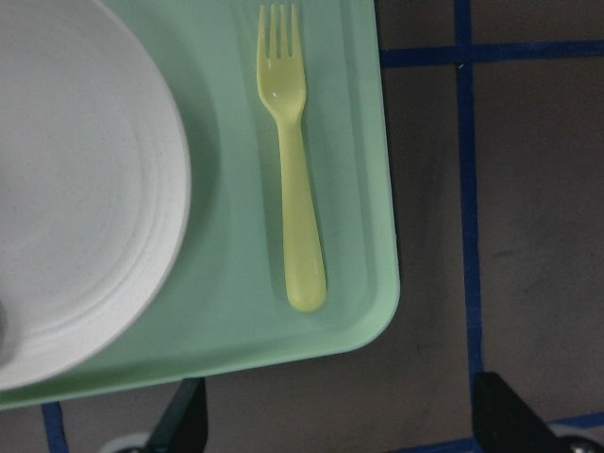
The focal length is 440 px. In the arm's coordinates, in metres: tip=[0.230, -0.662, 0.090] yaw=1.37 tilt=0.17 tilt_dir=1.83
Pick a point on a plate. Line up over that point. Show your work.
Plate: pixel (95, 170)
Going straight down, the gripper lands at: (303, 326)
Gap right in the image ~ -0.105 m
Gap up in the image ~ 0.088 m
Image right, in the arm's axes = (cos(yaw), sin(yaw)) = (cos(1.37), sin(1.37)) = (0.199, 0.980)
Image up, in the arm's axes = (-sin(yaw), cos(yaw)) = (-0.980, 0.199)
Move = gap right * image right + gap up * image up = -0.105 * (0.199, 0.980) + 0.088 * (-0.980, 0.199) = (-0.107, -0.085) m
New position = tip + move = (0.230, -0.662) + (-0.107, -0.085) = (0.123, -0.747) m
Length of the move = sqrt((-0.107)**2 + (-0.085)**2) = 0.137 m
Already lined up (within 0.02 m)? 0.137 >= 0.02, so no
